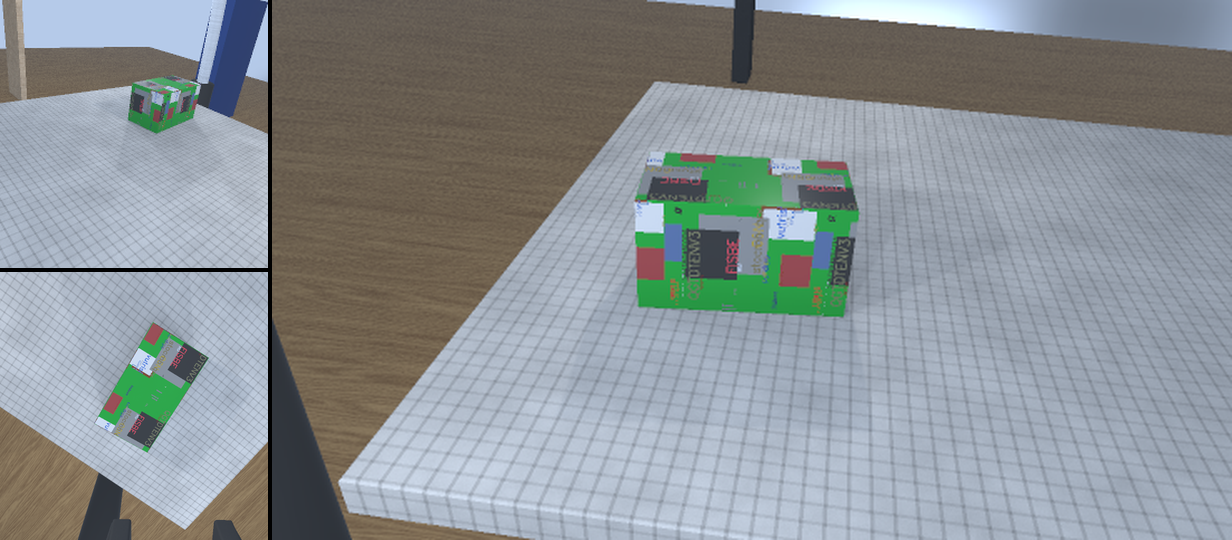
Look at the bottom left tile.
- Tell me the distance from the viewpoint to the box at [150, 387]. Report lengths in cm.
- 35.1 centimetres
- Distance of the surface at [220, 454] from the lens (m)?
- 0.475 metres
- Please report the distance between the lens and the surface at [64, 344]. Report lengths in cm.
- 43.2 centimetres
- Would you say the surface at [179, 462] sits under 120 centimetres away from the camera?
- yes
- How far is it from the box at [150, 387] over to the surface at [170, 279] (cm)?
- 18.9 centimetres
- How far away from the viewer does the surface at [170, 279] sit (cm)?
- 40.3 centimetres
